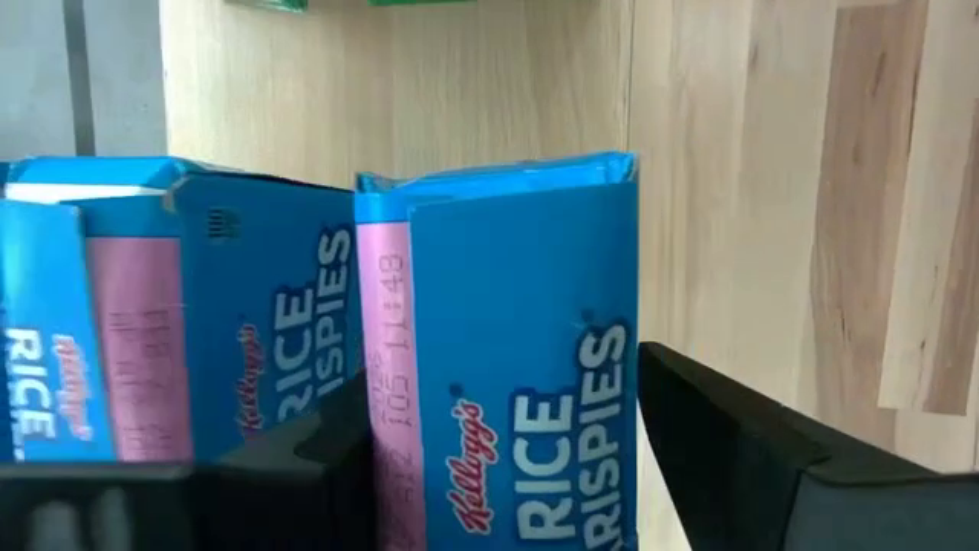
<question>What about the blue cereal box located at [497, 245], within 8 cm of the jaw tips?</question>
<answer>Yes</answer>
